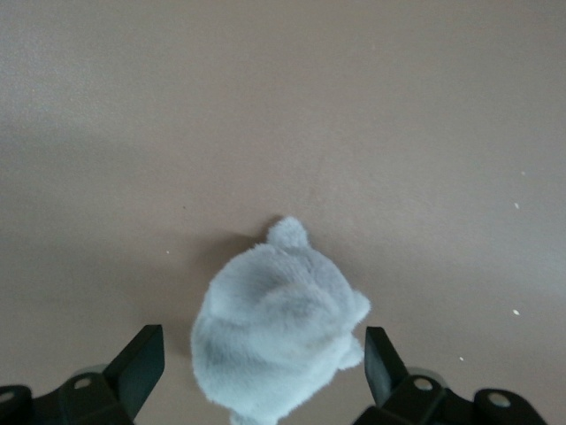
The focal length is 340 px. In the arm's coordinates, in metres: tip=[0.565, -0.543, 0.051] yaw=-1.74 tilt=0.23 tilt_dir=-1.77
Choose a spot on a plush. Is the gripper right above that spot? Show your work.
Plush: pixel (271, 338)
Going straight down, the gripper lands at: (264, 346)
Gap right in the picture ≈ 0.002 m
Gap up in the picture ≈ 0.007 m
Picture right, in the arm's axes = (cos(yaw), sin(yaw)) = (cos(-1.74), sin(-1.74)) = (-0.168, -0.986)
Picture up, in the arm's axes = (-sin(yaw), cos(yaw)) = (0.986, -0.168)
Move = gap right × picture right + gap up × picture up = 0.002 × (-0.168, -0.986) + 0.007 × (0.986, -0.168) = (0.007, -0.003) m
Goal = tip + move = (0.565, -0.543) + (0.007, -0.003) = (0.572, -0.546) m
Length of the move = √(0.007² + (-0.003)²) = 0.008 m
Lined up (within 0.02 m)? 0.008 < 0.02, so yes
